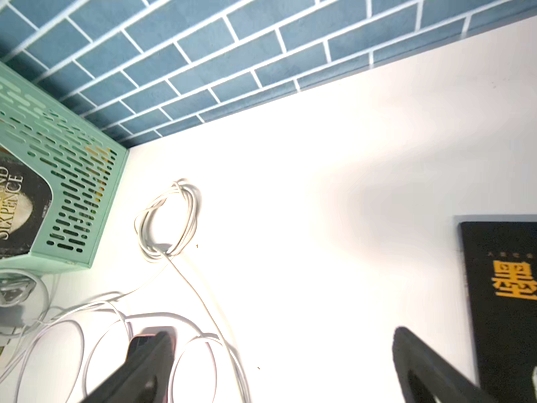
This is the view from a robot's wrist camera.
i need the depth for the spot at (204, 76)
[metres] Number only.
0.416
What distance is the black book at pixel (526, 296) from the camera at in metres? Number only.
0.172
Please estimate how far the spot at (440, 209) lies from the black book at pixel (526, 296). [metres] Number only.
0.091
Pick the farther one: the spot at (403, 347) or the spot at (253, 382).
spot at (253, 382)
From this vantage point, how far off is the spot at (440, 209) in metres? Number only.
0.232
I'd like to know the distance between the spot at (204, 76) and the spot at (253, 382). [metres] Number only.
0.439
